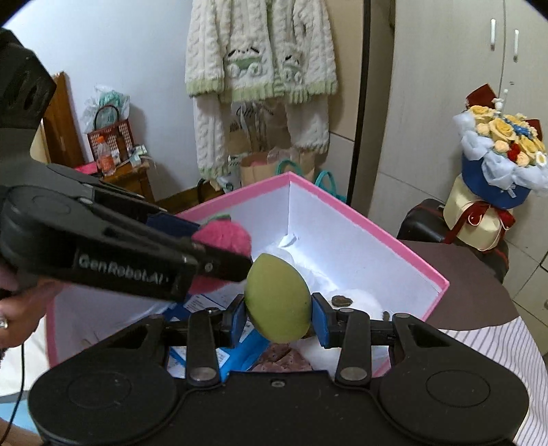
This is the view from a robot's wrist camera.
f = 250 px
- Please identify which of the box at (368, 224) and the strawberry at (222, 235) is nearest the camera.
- The strawberry is closer.
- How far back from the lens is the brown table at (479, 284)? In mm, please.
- The depth is 301 mm.
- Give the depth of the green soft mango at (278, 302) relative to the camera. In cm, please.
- About 12.9 cm from the camera.
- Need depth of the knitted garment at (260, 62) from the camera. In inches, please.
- The knitted garment at (260, 62) sits about 27.2 in away.
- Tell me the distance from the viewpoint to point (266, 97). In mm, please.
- Its depth is about 772 mm.
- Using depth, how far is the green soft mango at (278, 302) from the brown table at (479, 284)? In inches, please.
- They're about 14.1 in apart.
